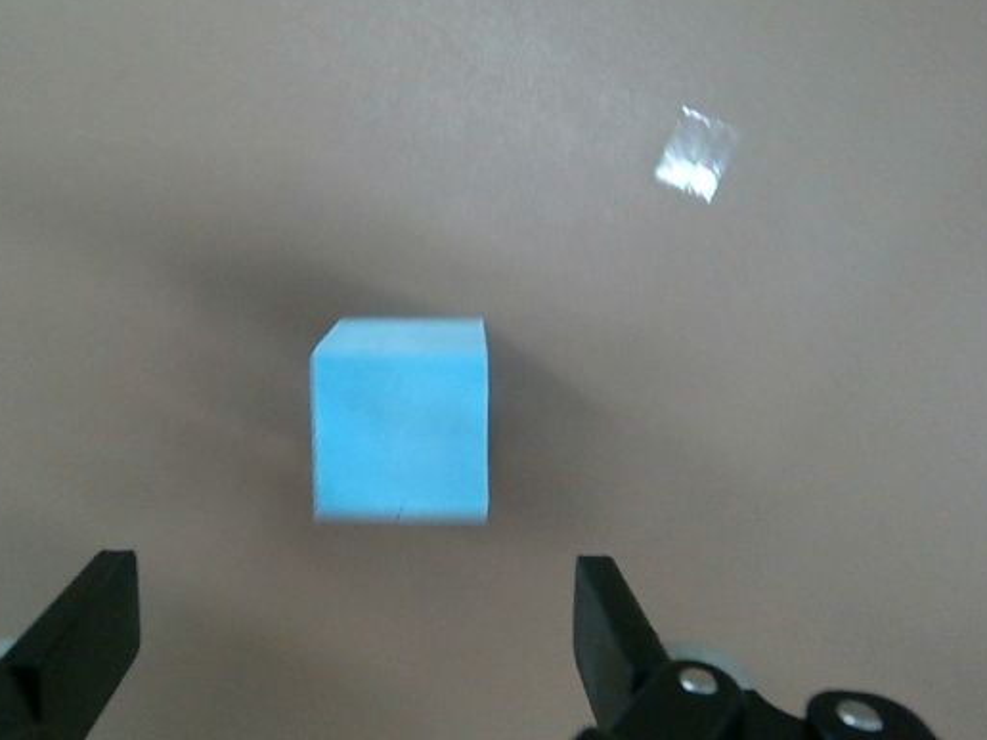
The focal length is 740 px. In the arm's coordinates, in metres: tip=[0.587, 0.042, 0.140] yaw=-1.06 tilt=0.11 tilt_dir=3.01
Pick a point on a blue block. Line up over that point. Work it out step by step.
Blue block: pixel (396, 385)
Going straight down, the gripper lands at: (394, 417)
Offset right in the image ≈ 0.001 m
Offset up in the image ≈ 0.012 m
Image right, in the arm's axes = (cos(yaw), sin(yaw)) = (cos(-1.06), sin(-1.06)) = (0.489, -0.872)
Image up, in the arm's axes = (-sin(yaw), cos(yaw)) = (0.872, 0.489)
Move = offset right * image right + offset up * image up = 0.001 * (0.489, -0.872) + 0.012 * (0.872, 0.489) = (0.011, 0.005) m
Target = tip + move = (0.587, 0.042) + (0.011, 0.005) = (0.598, 0.047) m
Distance to move = sqrt(0.011^2 + 0.005^2) = 0.012 m
Already lined up (within 0.02 m)? 0.012 < 0.02, so yes
